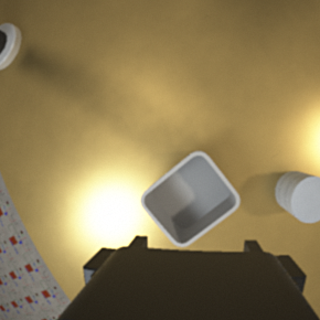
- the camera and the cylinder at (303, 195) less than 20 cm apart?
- no
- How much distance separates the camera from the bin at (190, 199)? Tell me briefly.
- Roughly 34.1 cm.
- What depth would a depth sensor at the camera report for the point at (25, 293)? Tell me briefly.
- Looks like 122.8 cm.
